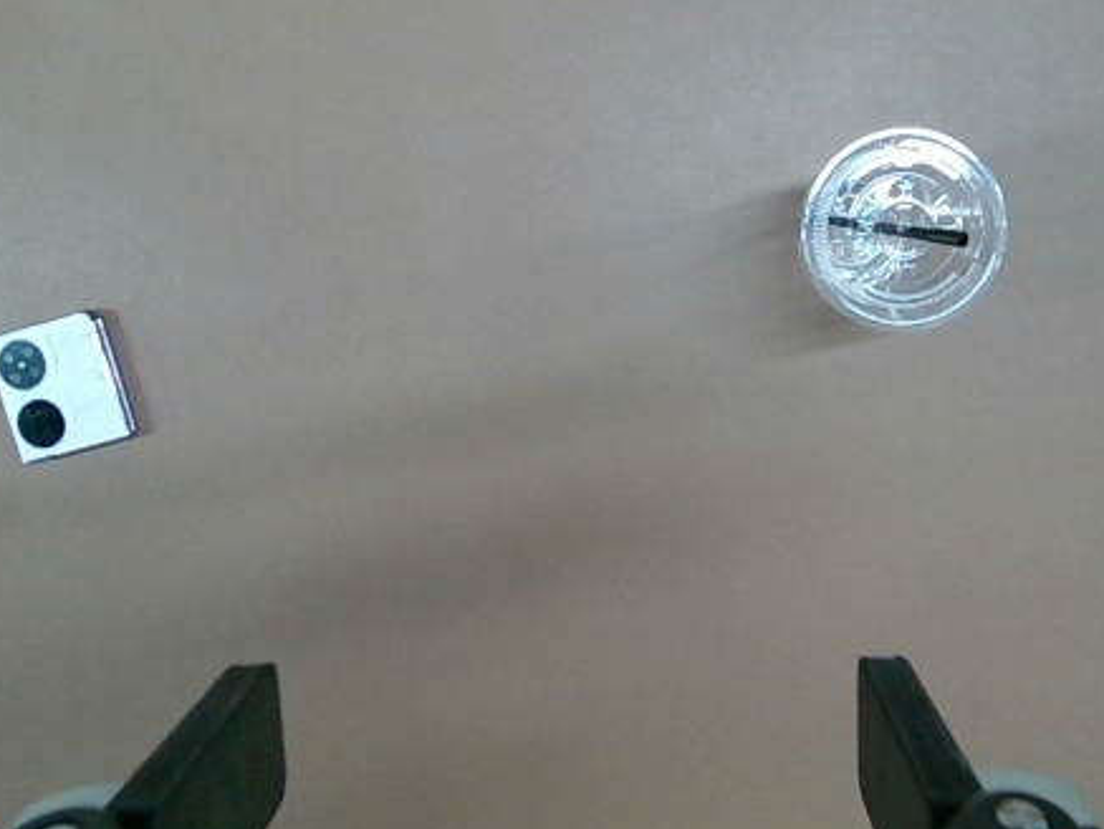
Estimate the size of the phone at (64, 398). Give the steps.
True size: about 8.6 cm
Edges: (42, 324), (80, 450)
Apparent size = sqrt((80 - 42)^2 + (450 - 324)^2) = 132 px
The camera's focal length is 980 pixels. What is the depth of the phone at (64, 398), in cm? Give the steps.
Distance = focal length * true size / apparent size = 980 * 8.6 / 132 = 63.8 cm
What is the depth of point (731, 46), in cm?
59.9
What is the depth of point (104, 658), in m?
0.659
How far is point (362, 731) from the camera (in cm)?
65.6
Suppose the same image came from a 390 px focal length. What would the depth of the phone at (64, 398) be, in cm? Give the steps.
Distance = focal length * true size / apparent size = 390 * 8.6 / 132 = 25.4 cm
